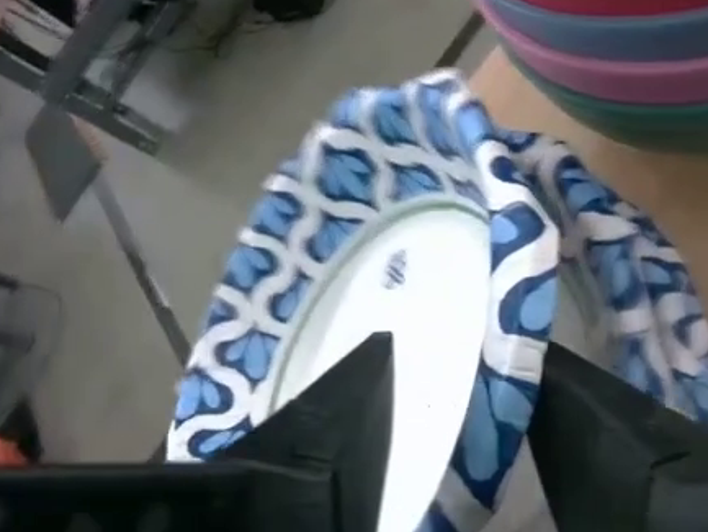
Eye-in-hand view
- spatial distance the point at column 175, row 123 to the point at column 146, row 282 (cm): 91.5
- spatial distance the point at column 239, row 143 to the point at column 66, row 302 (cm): 135.4
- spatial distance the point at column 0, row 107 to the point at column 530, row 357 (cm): 618.4
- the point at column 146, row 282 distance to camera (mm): 2520
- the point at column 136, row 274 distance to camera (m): 2.605
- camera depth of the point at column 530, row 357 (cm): 8.9
